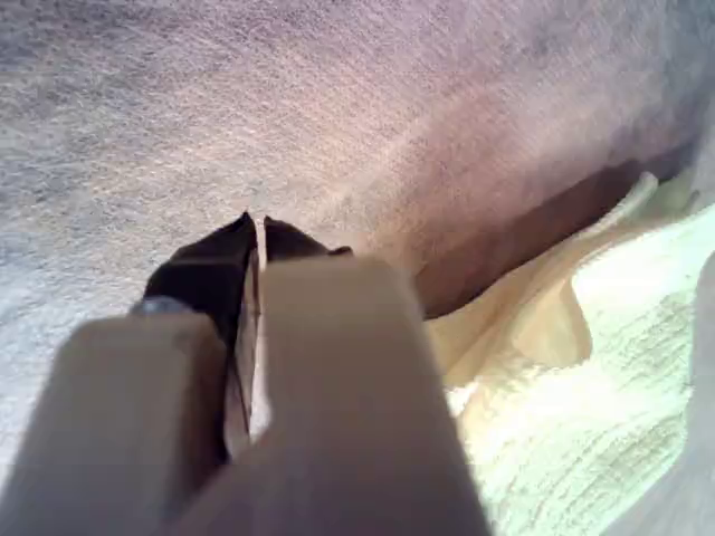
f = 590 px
how much deeper in the frame is the spot at pixel (661, 420) than the spot at pixel (38, 319)
Reply in plain English.
Looks like 15.2 cm.
Please report the distance between the lens and the spot at pixel (315, 40). Reply in plain English.
It's 9.3 cm away.
Going by depth from the camera, is the spot at pixel (505, 124) the nearer one relative to the spot at pixel (351, 211)? Reply YES or NO.
NO
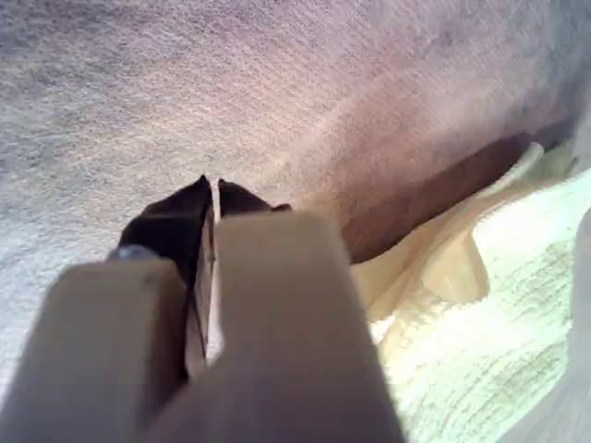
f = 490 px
how much deeper in the frame is the spot at pixel (345, 158) than the spot at pixel (54, 224)
Reply in plain English.
Looks like 3.9 cm.
Please report the distance between the lens and the spot at pixel (209, 46). Reply in plain English.
It's 8.8 cm away.
Going by depth from the camera, is the spot at pixel (534, 303) the nearer one relative to the spot at pixel (364, 103)? Reply YES or NO.
NO
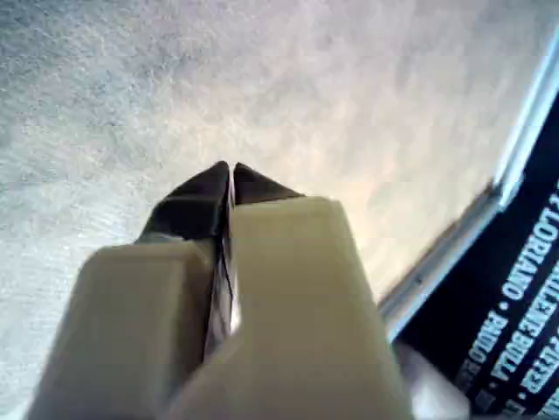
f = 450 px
Please report the distance between the lens and the spot at pixel (8, 118). Reply in plain English.
It's 8.8 cm away.
